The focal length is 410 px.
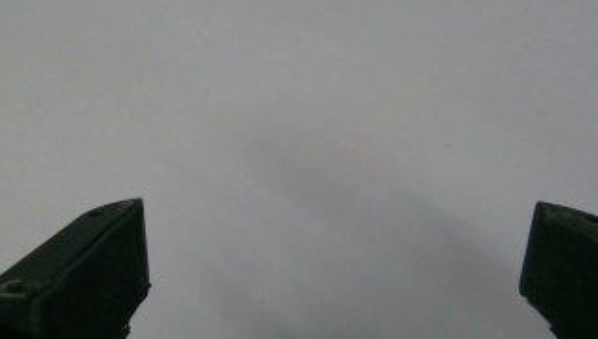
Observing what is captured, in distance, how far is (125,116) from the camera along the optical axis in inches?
7.86

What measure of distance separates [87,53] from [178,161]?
10.1 cm

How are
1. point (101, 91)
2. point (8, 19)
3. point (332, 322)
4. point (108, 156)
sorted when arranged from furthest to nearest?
1. point (8, 19)
2. point (101, 91)
3. point (108, 156)
4. point (332, 322)

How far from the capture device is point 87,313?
6.7 centimetres

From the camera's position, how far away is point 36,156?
0.612 feet

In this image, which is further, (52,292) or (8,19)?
(8,19)

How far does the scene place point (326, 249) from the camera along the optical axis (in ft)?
0.509

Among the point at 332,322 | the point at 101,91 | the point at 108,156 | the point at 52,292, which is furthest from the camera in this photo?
the point at 101,91

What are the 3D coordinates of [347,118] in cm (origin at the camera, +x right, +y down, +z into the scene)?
(2.3, -2.4, 19.4)

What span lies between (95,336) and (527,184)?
165 millimetres

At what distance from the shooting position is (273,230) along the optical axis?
0.161 metres

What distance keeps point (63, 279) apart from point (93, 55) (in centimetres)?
20.0

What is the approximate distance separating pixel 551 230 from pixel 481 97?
131mm

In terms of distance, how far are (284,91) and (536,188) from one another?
0.392ft

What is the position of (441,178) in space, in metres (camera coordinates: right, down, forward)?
(0.060, 0.004, 0.172)

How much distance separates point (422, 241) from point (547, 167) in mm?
67

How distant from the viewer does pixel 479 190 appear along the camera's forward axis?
0.168 metres

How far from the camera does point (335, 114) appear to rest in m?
0.196

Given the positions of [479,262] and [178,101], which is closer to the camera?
[479,262]

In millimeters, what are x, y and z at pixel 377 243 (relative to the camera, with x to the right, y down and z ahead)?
(30, 28, 156)

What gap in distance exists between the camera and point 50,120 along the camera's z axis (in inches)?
7.88

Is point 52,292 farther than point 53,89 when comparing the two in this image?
No

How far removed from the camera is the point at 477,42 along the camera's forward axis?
0.733 feet
